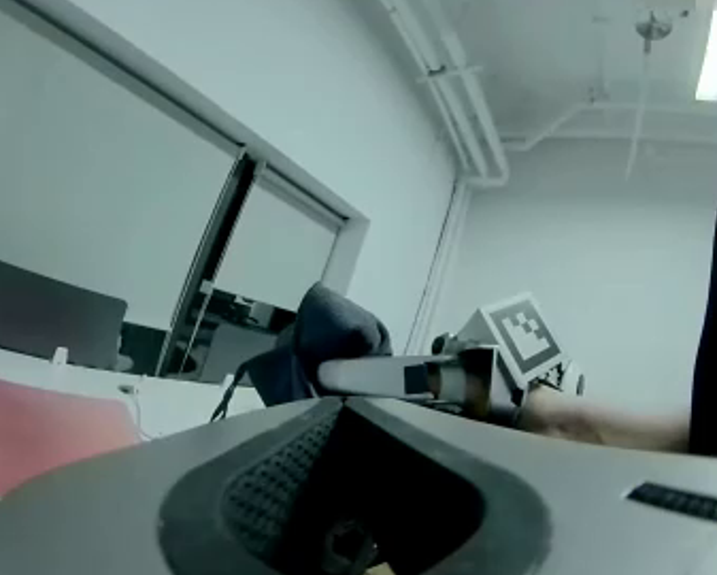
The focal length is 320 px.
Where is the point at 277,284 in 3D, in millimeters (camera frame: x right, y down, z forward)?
(-421, -13, 1646)

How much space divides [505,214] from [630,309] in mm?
1279

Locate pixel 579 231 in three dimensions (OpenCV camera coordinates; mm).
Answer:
(1808, -418, 2323)

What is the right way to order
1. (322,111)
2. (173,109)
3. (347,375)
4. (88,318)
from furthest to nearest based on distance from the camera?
(322,111)
(173,109)
(88,318)
(347,375)

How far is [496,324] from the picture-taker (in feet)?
0.747

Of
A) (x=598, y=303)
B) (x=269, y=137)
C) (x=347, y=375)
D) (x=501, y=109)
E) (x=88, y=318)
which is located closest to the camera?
(x=347, y=375)

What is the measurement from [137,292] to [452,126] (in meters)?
2.200

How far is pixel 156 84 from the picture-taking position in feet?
2.903

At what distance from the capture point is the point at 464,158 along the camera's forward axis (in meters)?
2.471

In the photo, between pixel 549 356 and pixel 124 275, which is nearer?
pixel 549 356

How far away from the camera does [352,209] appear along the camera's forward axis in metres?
1.725

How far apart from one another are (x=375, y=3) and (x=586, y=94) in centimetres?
193.4

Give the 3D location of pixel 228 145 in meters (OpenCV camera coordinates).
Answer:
(-0.542, -0.585, 1.193)

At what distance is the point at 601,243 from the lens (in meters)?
2.222

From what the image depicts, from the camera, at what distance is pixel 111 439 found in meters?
0.605

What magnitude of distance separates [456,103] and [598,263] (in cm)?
165.3

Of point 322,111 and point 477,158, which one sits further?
point 477,158

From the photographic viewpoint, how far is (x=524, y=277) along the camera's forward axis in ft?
8.188

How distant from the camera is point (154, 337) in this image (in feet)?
4.063

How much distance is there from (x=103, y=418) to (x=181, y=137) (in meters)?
0.981

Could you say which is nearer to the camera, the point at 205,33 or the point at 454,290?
the point at 205,33

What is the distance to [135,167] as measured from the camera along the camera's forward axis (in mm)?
929

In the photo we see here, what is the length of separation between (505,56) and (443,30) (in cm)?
103.5
